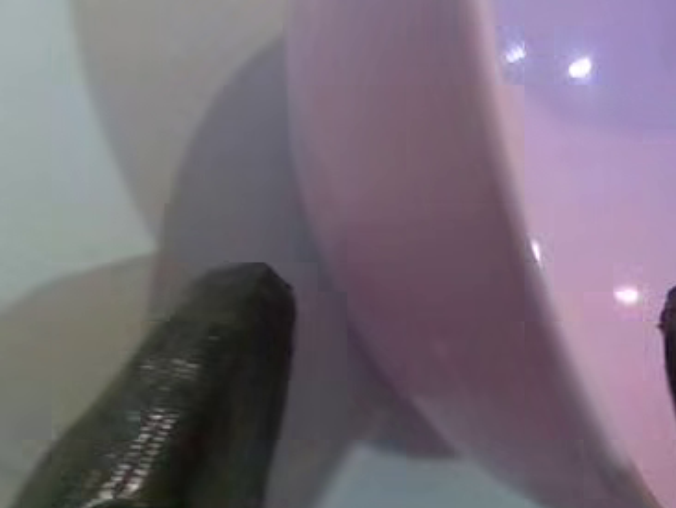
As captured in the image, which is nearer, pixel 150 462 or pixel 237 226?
pixel 150 462

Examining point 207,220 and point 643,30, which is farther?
point 643,30

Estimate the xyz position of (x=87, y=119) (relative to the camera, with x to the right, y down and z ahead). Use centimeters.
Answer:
(-3.4, -1.8, 10.7)

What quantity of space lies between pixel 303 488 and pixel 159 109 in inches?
2.39

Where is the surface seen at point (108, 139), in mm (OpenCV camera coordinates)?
(-32, -16, 108)

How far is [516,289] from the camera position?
0.234ft

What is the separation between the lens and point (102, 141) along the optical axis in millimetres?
107

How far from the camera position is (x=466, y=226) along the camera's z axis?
7.2 centimetres

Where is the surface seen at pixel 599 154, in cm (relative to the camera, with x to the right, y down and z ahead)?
(6.4, -2.4, 17.9)

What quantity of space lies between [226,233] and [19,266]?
0.099ft

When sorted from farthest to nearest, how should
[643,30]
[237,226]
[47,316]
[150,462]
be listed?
1. [643,30]
2. [237,226]
3. [47,316]
4. [150,462]

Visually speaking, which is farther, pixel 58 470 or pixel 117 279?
pixel 117 279

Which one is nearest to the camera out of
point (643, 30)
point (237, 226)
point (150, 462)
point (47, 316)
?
point (150, 462)

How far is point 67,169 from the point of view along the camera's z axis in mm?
103

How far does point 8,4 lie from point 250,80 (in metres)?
0.037

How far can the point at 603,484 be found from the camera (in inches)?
3.23

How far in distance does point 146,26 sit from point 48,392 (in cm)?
5.7

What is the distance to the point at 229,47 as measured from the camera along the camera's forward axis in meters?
0.126

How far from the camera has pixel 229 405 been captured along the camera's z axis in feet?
0.235

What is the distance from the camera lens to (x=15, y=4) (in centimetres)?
10.5

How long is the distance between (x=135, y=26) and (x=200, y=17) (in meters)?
0.012

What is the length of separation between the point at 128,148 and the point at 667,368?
0.266 ft

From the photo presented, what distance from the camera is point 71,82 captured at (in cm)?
10.7
